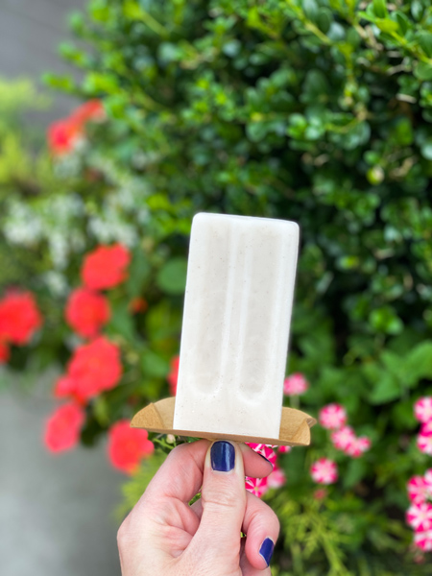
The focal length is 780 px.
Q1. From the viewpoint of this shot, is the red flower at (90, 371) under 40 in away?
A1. Yes

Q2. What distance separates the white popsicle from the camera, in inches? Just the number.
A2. 15.0

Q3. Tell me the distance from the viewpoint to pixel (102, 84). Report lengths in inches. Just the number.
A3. 22.2

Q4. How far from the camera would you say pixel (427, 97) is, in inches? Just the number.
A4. 17.5

